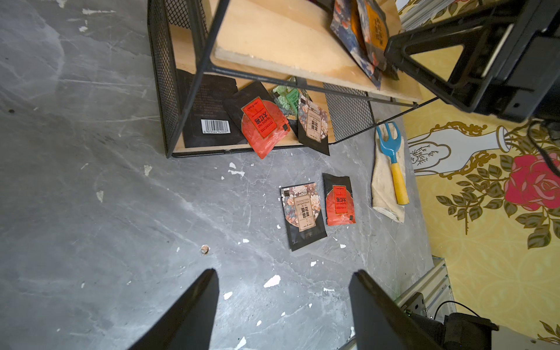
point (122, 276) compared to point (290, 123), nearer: Point (122, 276)
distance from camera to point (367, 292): 77 mm
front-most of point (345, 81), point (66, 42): Point (345, 81)
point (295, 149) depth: 343 mm
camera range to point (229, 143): 255 mm
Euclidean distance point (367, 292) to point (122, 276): 218 mm
